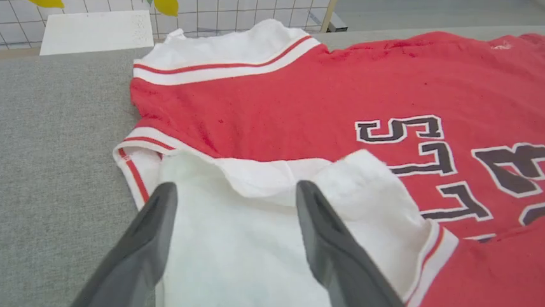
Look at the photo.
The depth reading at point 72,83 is 22.0 centimeters.
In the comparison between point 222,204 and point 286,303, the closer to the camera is point 286,303.
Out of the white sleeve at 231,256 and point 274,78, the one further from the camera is point 274,78.
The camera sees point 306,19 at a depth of 85.2 centimeters.
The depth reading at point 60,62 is 23.8 centimeters.
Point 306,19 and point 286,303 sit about 83.1 centimeters from each other.
